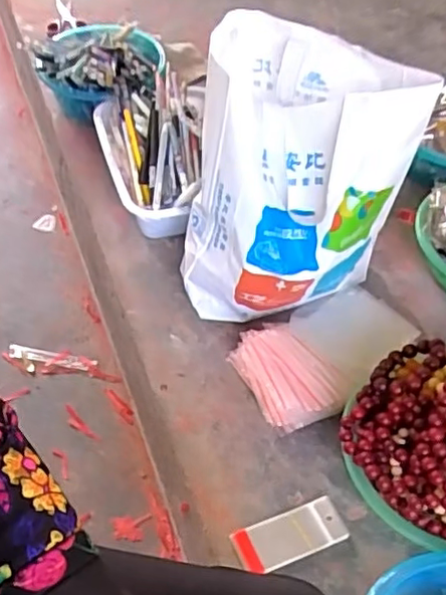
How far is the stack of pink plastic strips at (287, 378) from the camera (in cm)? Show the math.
Edge pixels: (250, 329), (309, 425)
Real span ~ 13.8 cm
Span in pixels = sqrt((309 - 250)**2 + (425 - 329)**2) = 113 px
Focal length ~ 610 px
Depth = focal length * real span / span in pixels = 610 * 13.8 / 113 = 74.5 cm
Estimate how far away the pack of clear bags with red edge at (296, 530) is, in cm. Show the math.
Edge pixels: (238, 558), (340, 517)
Real span ~ 12.2 cm
Span in pixels = sqrt((340 - 238)**2 + (558 - 517)**2) = 110 px
Depth = focal length * real span / span in pixels = 610 * 12.2 / 110 = 67.7 cm
